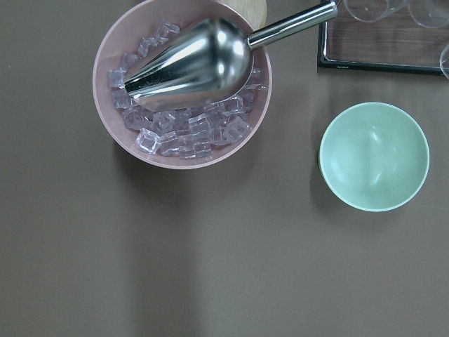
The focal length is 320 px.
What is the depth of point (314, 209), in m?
0.447
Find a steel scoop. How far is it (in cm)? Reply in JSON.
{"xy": [205, 66], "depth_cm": 34.6}
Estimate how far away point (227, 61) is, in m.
0.343
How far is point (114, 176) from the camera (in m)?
0.449
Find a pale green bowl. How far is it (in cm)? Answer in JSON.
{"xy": [374, 147], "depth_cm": 44.4}
